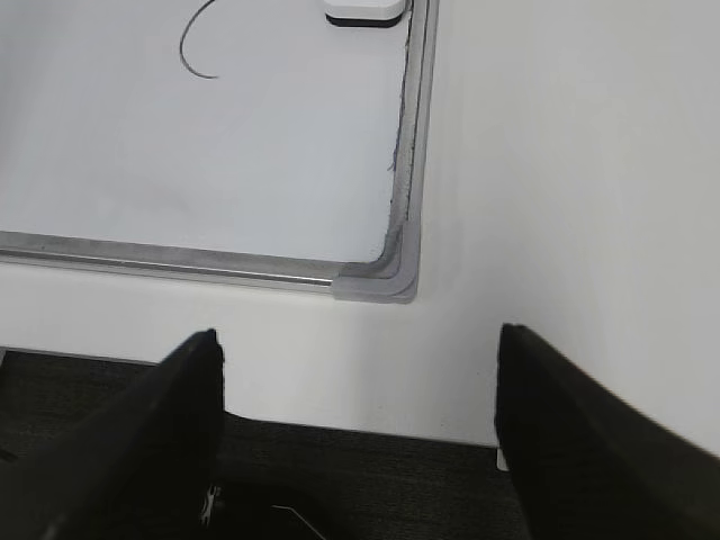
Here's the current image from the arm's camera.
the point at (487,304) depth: 32.0 centimeters.
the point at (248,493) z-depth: 89.5 centimeters.
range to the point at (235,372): 31.4 centimeters.
